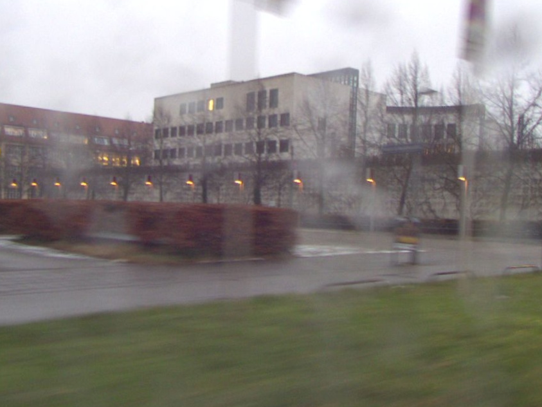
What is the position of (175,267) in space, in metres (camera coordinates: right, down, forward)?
(-2.01, 1.29, 13.21)

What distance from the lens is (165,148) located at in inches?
2450

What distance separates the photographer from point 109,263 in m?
13.2

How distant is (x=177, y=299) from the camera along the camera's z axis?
9.05 meters

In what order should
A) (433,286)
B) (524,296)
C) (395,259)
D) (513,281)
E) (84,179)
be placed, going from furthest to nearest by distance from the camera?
(84,179) > (395,259) > (513,281) > (433,286) > (524,296)

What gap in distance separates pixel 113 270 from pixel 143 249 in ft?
8.61

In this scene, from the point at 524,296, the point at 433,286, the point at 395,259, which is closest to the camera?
the point at 524,296

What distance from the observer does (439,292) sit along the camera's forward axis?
11134 millimetres

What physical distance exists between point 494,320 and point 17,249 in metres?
12.4

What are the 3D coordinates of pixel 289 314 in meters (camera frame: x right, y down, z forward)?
(0.22, 1.34, 8.05)

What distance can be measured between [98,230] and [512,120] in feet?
95.4

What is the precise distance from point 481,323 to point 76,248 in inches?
445

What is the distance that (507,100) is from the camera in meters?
42.1

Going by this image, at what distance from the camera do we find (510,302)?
385 inches

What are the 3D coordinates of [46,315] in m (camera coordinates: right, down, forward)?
(-2.57, 1.23, 7.09)

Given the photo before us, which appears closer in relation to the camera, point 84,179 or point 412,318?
point 412,318

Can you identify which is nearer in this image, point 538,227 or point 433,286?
point 433,286

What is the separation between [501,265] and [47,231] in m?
12.6

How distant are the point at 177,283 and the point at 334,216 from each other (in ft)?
137

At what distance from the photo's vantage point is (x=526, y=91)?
43.1m

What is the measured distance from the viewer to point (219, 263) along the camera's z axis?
49.4 ft

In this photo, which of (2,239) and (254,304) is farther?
(2,239)

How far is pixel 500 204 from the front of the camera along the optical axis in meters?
52.7
